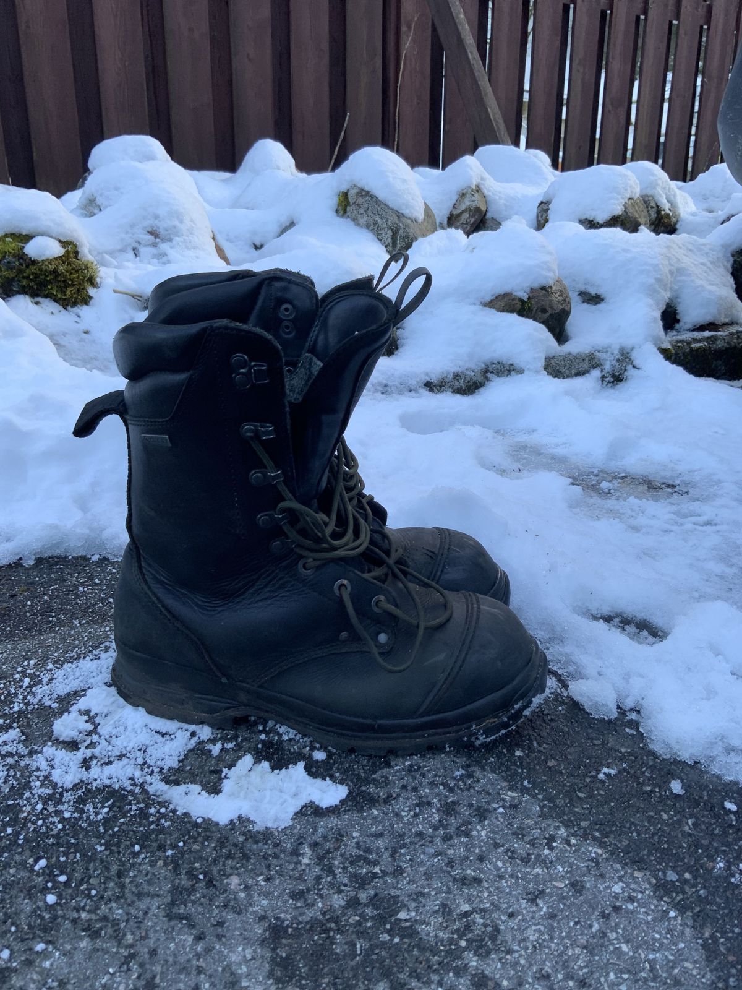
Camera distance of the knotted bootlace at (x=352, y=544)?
87.7 centimetres
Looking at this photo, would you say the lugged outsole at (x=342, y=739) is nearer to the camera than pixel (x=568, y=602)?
yes
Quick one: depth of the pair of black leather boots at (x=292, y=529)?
85.4 centimetres
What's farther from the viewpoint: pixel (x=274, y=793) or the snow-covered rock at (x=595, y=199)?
the snow-covered rock at (x=595, y=199)
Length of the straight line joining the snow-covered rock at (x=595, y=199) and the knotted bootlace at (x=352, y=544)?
158.6 centimetres
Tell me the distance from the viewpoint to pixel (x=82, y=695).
92.8 centimetres
